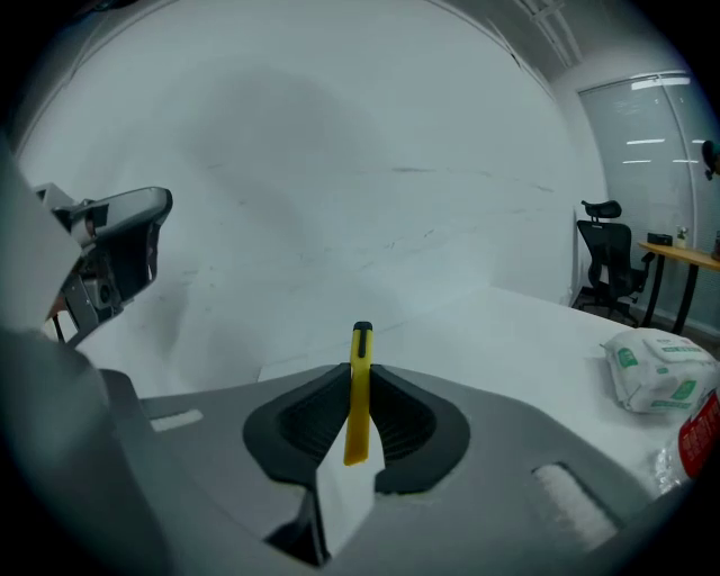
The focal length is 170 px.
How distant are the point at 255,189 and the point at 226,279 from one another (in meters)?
0.155

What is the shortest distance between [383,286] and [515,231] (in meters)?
0.509

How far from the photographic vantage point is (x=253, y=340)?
0.910 ft

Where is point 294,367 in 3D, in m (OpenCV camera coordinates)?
(-0.131, 0.160, 0.299)

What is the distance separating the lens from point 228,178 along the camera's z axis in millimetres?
205

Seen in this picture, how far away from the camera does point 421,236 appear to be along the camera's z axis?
32.8 centimetres

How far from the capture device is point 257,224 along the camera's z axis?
0.237 metres

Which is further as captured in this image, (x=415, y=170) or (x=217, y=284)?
(x=415, y=170)

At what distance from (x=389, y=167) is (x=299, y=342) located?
1.226ft

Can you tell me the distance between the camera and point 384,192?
287mm

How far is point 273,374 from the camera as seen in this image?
0.287 meters

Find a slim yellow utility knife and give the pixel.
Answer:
(358, 388)

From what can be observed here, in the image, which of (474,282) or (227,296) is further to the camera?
(474,282)

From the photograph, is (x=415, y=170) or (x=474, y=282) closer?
(x=415, y=170)

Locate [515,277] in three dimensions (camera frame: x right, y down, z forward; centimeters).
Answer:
(54.6, -2.7, 48.0)

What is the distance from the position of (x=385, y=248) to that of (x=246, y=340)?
311 millimetres

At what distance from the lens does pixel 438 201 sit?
32.4cm

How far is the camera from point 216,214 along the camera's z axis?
0.212 m
